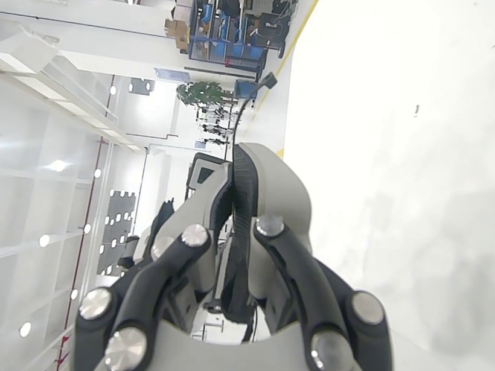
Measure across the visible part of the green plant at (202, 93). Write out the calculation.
Real size ≈ 107.1 cm
Opposite edges: (177, 93), (224, 93)
Size in the image = 224 - 177 = 47 px
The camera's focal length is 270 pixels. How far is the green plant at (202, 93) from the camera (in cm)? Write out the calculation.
Distance from the camera = focal length * real size / size in the image = 270 * 107.1 / 47 = 615.3 cm
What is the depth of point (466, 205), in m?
0.198
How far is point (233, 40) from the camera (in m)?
4.544
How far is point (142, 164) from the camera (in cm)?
758.1
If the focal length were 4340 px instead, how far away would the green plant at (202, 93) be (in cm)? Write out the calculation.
Distance from the camera = focal length * real size / size in the image = 4340 * 107.1 / 47 = 9889.7 cm
